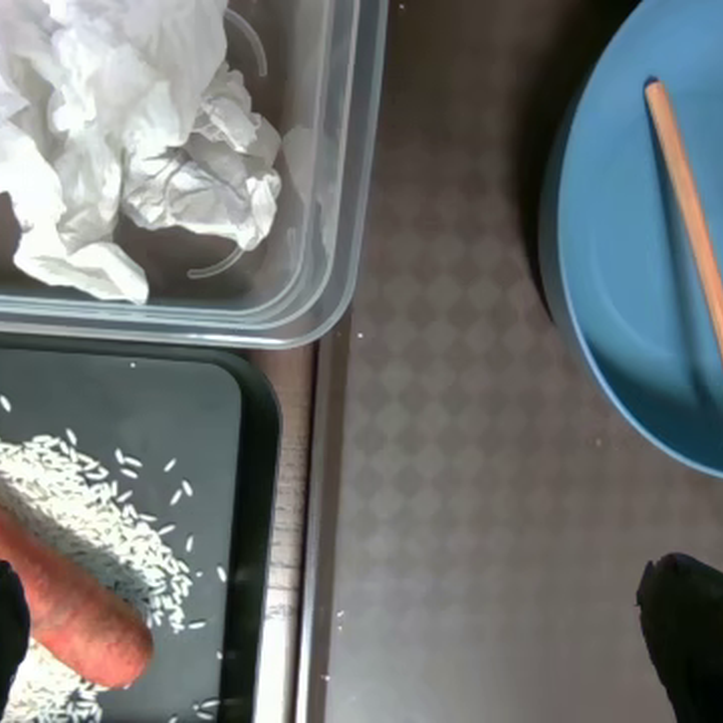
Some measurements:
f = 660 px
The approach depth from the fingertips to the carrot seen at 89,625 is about 91 mm.
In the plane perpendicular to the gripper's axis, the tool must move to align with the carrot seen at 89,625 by 82 mm to the left and 109 mm down.
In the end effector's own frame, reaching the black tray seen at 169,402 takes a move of 60 mm to the left, 51 mm down and 145 mm forward.
